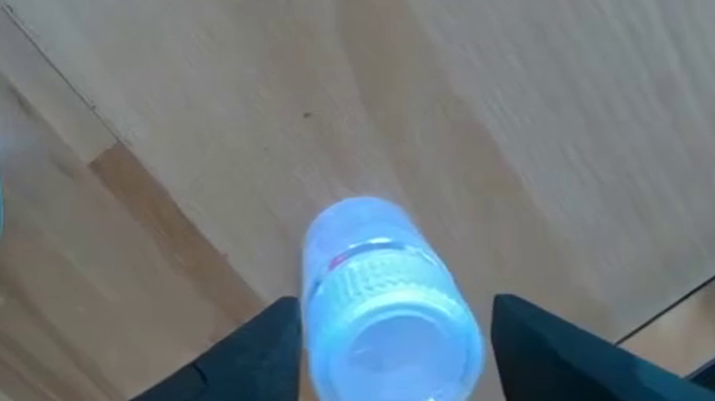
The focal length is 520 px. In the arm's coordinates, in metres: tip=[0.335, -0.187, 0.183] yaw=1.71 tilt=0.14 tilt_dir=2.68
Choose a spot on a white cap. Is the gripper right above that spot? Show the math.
White cap: at (386, 331)
Where the gripper would land: (405, 317)
Error right in the picture ≈ -0.007 m
Error up in the picture ≈ 0.006 m (as if seen from straight overhead; perspective puts the point's pixel below the landing spot)
Picture right, in the arm's axes = (cos(yaw), sin(yaw)) = (cos(1.71), sin(1.71)) = (-0.139, 0.990)
Picture up, in the arm's axes = (-sin(yaw), cos(yaw)) = (-0.990, -0.139)
Move = error right × picture right + error up × picture up = -0.007 × (-0.139, 0.990) + 0.006 × (-0.990, -0.139) = (-0.005, -0.008) m
Goal = tip + move = (0.335, -0.187) + (-0.005, -0.008) = (0.330, -0.195) m
Distance to move = √((-0.005)² + (-0.008)²) = 0.009 m
Lined up (within 0.02 m)? 0.009 < 0.02, so yes
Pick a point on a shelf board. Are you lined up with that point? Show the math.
Shelf board: at (554, 83)
Where the gripper would land: (405, 317)
Error right in the picture ≈ 0.047 m
Error up in the picture ≈ 0.049 m
Picture right, in the arm's axes = (cos(yaw), sin(yaw)) = (cos(1.71), sin(1.71)) = (-0.139, 0.990)
Picture up, in the arm's axes = (-sin(yaw), cos(yaw)) = (-0.990, -0.139)
Move = error right × picture right + error up × picture up = 0.047 × (-0.139, 0.990) + 0.049 × (-0.990, -0.139) = (-0.055, 0.040) m
Goal = tip + move = (0.335, -0.187) + (-0.055, 0.040) = (0.280, -0.147) m
Distance to move = √((-0.055)² + 0.040²) = 0.068 m
Lined up (within 0.02 m)? 0.068 ≥ 0.02, so no
